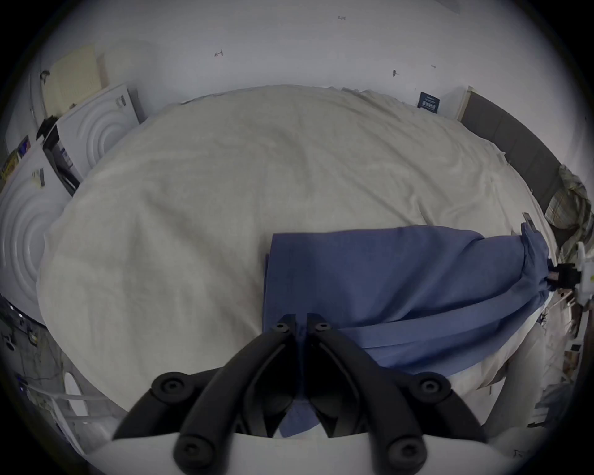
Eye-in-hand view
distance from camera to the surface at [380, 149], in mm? 273 mm
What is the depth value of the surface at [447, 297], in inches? 5.1 in
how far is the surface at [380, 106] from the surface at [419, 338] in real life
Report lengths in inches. 27.4 in
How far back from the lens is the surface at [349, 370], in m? 0.051 m
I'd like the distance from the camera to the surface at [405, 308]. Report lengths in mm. 126 mm
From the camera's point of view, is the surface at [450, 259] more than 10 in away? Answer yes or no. no
